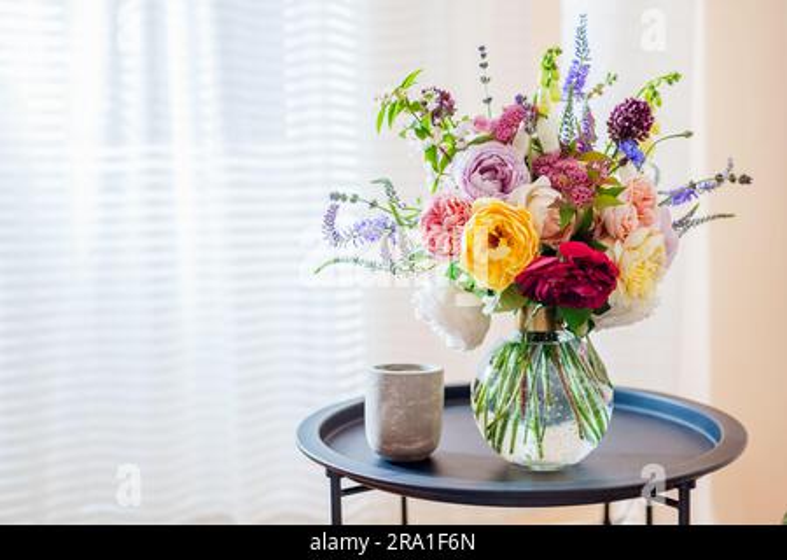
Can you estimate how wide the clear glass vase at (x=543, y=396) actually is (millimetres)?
141
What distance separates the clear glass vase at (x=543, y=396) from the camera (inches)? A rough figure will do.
52
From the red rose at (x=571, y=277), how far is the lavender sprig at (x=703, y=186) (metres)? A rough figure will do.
0.22
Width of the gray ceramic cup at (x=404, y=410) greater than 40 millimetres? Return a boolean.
true
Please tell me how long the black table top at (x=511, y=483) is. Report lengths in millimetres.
461
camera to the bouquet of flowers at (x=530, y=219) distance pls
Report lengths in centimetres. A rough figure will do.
124
